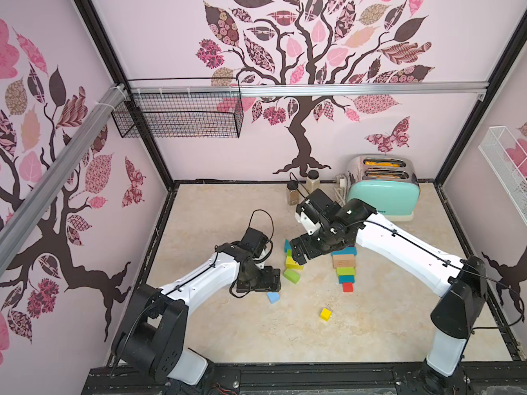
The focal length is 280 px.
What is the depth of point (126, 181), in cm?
98.0
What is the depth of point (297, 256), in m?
0.709
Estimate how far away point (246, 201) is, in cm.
119.3
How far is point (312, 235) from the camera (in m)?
0.723
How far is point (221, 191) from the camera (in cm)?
122.4
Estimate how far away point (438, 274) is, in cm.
47.3
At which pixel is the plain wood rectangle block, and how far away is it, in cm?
(337, 259), 99.0 cm
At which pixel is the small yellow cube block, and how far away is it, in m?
(326, 314), 0.857 m
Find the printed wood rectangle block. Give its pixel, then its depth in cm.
(337, 262), 97.8 cm
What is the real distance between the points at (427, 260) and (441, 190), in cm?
91.3
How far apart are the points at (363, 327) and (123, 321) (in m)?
0.651
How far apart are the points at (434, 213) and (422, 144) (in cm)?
28.1
